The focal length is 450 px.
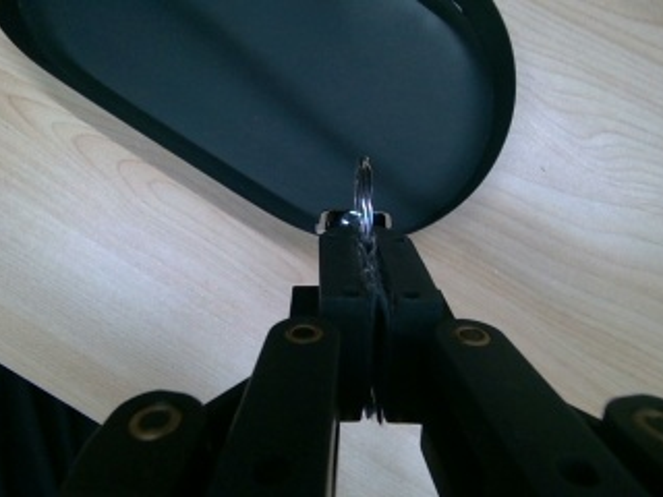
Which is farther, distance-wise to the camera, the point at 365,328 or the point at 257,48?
the point at 257,48

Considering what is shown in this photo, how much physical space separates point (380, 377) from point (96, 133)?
0.244 metres

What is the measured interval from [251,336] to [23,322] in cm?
13.7

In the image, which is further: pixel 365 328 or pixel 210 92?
pixel 210 92

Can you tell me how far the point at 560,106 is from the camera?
0.816 ft

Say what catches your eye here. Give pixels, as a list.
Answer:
- small silver metal key ring (363, 191)

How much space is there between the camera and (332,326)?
0.075m

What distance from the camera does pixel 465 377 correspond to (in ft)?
0.206

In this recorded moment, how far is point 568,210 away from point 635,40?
99 millimetres

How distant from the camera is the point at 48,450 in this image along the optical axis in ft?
1.035

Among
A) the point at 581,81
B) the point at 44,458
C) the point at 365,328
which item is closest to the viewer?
the point at 365,328

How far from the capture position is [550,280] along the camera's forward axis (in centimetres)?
25.4

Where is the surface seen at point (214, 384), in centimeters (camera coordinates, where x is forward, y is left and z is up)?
(26.3, 6.9, -8.0)

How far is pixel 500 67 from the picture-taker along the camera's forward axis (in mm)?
234

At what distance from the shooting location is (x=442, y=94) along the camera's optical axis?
0.251m

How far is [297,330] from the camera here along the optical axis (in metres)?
0.075

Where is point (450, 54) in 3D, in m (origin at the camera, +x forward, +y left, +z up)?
(0.250, -0.066, 0.107)

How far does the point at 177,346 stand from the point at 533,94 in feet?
0.813
